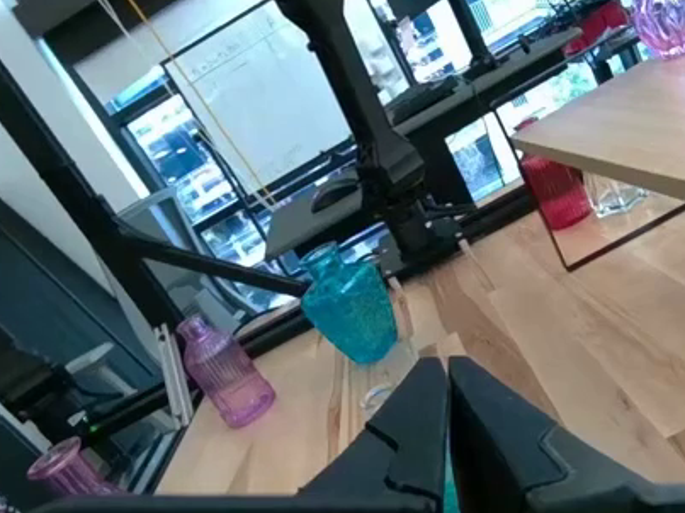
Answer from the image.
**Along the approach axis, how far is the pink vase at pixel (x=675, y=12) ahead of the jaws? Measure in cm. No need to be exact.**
36cm.

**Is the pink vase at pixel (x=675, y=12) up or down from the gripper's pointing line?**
Up.

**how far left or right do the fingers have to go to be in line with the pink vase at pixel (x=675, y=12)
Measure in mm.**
Right 201mm.

